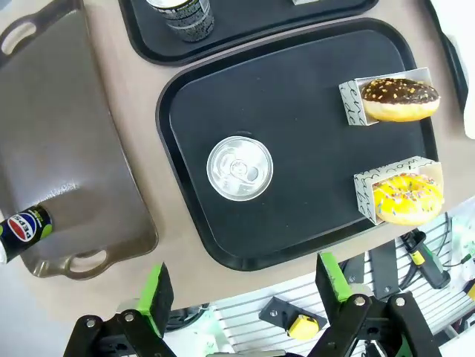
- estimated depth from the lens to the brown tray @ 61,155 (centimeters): 32.5
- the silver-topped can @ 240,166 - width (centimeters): 5.1
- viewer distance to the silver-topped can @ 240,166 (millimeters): 205
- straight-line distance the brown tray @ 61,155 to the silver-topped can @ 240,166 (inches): 11.0
